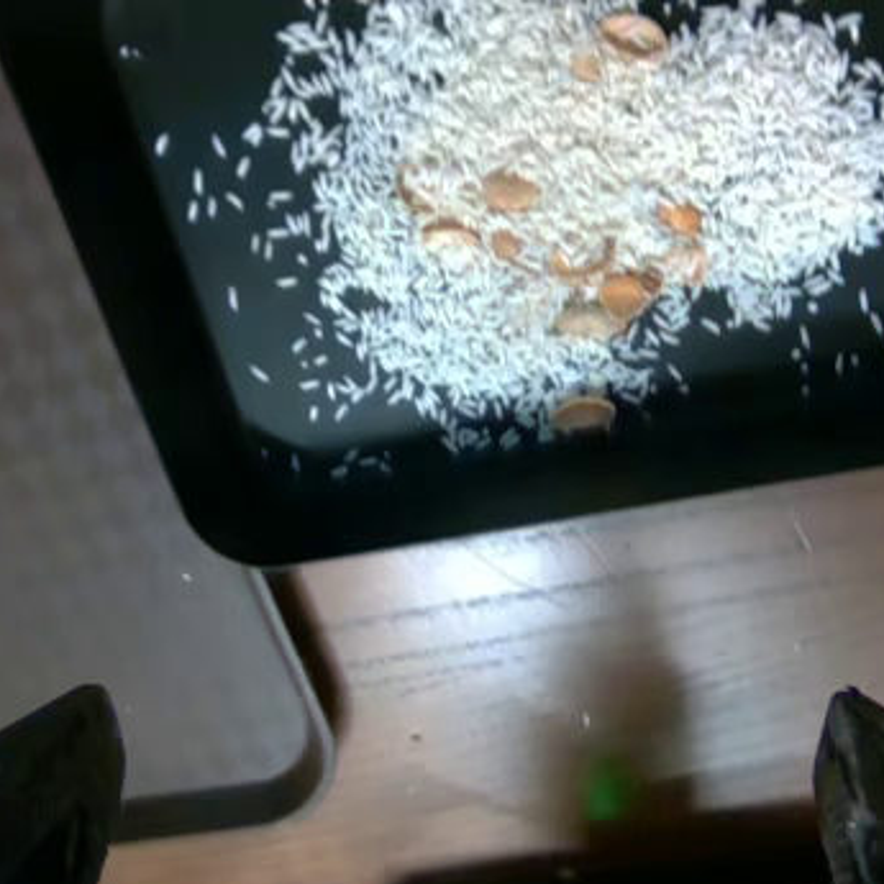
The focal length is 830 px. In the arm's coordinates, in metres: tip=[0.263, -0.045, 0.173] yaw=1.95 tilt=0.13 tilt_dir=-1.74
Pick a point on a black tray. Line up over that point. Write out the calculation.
Black tray: pixel (782, 418)
Spot straight below the gripper: (527, 367)
Offset right in the picture ≈ 0.080 m
Offset up in the picture ≈ -0.012 m
Picture right, in the arm's axes = (cos(yaw), sin(yaw)) = (cos(1.95), sin(1.95)) = (-0.370, 0.929)
Picture up, in the arm's axes = (-sin(yaw), cos(yaw)) = (-0.929, -0.370)
Move = offset right × picture right + offset up × picture up = 0.080 × (-0.370, 0.929) + (-0.012) × (-0.929, -0.370) = (-0.018, 0.079) m
Goal = tip + move = (0.263, -0.045) + (-0.018, 0.079) = (0.245, 0.034) m
Distance to move = √((-0.018)² + 0.079²) = 0.081 m
Already lined up (within 0.02 m)? 0.081 ≥ 0.02, so no
